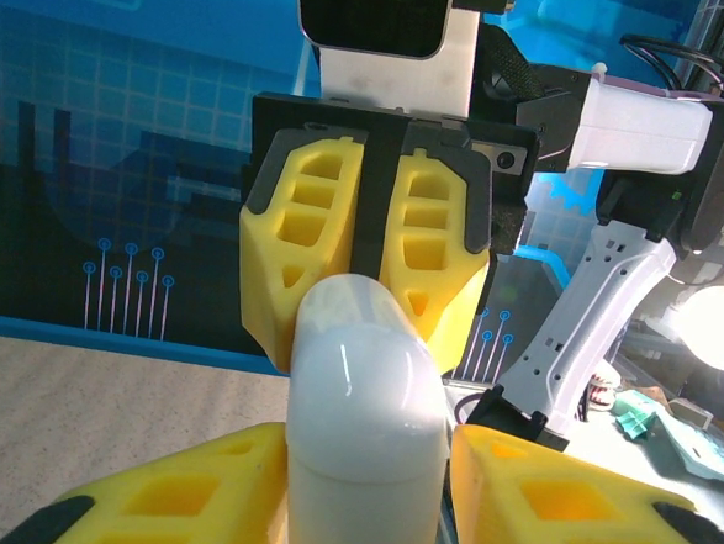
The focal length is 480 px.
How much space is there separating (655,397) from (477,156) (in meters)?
0.885

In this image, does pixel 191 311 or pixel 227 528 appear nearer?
pixel 227 528

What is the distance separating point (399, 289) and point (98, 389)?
1.910 feet

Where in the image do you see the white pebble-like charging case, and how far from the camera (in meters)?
[364,411], 0.066 meters

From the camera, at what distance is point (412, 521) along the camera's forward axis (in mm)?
68

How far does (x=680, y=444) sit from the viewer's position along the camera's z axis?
2.235ft

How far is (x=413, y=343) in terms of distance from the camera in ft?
0.254

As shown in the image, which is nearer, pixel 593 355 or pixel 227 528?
pixel 227 528

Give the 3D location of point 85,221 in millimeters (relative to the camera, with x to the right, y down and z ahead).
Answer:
(-383, -70, 663)

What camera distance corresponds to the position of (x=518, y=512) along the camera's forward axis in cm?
6.0

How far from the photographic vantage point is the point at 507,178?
16.8 cm

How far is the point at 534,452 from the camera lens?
75 mm

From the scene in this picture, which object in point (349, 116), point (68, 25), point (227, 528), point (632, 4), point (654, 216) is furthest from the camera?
point (632, 4)

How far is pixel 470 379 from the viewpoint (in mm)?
790

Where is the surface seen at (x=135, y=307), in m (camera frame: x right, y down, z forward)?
(-0.335, 0.053, 0.707)

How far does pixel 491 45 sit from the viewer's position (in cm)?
22.7

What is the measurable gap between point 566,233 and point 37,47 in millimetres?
768

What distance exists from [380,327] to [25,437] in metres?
0.545
